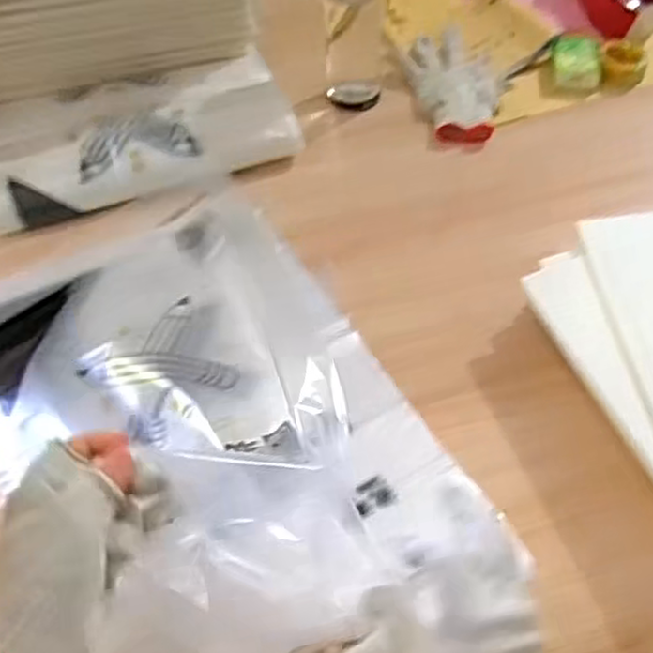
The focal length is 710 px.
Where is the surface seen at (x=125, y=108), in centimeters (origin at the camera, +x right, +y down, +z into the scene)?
(-21.8, -23.7, 84.8)

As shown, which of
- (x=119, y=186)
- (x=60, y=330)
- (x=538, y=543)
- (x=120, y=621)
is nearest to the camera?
(x=120, y=621)

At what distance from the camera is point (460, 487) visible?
0.429 meters

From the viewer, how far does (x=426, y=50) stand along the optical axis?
3.126 ft

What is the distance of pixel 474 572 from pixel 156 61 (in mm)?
767

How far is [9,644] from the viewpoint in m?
0.338

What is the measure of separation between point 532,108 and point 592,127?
80 mm

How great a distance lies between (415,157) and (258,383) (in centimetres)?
39.4

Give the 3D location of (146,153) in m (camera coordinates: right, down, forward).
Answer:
(-0.188, -0.182, 0.814)

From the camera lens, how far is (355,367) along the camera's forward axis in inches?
25.40

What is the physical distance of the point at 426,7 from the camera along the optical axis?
1.033 m

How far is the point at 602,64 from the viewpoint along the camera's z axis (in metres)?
0.925

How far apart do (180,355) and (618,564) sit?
1.303 feet

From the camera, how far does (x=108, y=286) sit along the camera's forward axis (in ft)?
2.362

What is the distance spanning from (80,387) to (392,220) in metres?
0.387

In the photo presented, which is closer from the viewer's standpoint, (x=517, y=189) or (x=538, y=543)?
(x=538, y=543)

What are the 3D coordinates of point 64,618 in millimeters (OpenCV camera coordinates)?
(-129, 145, 355)

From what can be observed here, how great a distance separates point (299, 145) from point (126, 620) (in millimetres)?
546

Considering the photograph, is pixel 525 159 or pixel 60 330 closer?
pixel 60 330

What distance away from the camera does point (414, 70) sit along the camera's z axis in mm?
936

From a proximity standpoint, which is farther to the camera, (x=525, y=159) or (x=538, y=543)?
(x=525, y=159)

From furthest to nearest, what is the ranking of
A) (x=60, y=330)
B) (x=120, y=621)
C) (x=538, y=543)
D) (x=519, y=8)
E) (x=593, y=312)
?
1. (x=519, y=8)
2. (x=60, y=330)
3. (x=593, y=312)
4. (x=538, y=543)
5. (x=120, y=621)

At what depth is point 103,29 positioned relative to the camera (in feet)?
2.911
